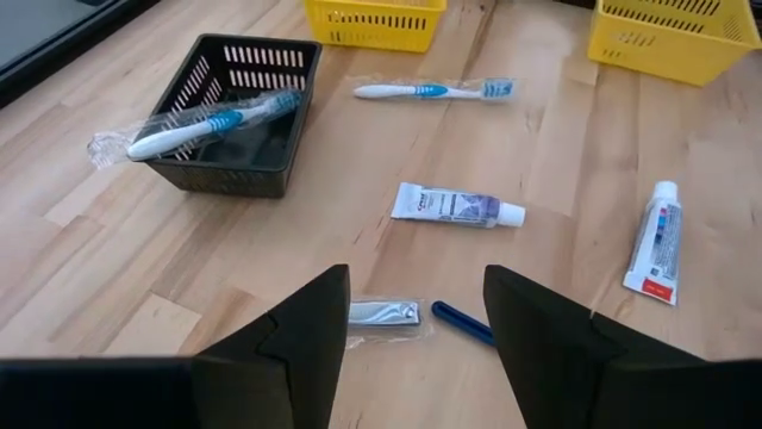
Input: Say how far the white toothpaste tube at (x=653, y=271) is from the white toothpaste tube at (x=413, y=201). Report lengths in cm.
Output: 18.3
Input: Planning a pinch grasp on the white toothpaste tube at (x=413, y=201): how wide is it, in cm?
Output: 2.6
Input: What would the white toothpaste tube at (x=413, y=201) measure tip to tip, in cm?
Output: 10.0
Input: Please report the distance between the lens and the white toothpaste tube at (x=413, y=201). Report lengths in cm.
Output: 30.8
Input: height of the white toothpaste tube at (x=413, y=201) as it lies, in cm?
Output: 2.0
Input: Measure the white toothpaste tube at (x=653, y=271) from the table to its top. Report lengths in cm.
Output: 2.3
